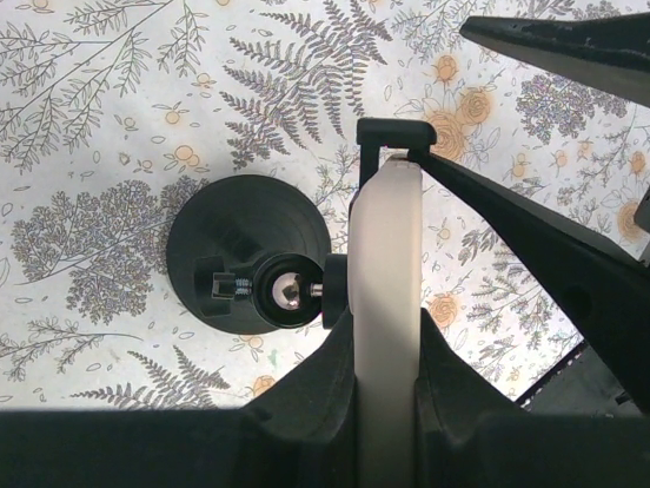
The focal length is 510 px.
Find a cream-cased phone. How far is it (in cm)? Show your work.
Pixel: (385, 233)
Endpoints: (353, 341), (419, 342)
Apparent size = sqrt((419 - 353)**2 + (342 - 341)**2) = 66 px
Actual size ~ 1.2 cm
Depth = focal length * actual size / apparent size = 510 * 1.2 / 66 = 9.3 cm
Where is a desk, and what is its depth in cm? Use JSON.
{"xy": [35, 104], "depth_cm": 30.9}
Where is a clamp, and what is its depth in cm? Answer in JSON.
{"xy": [393, 138], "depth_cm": 15.1}
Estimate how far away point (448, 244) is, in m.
0.42
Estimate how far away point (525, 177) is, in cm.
44.6
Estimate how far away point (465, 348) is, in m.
0.44
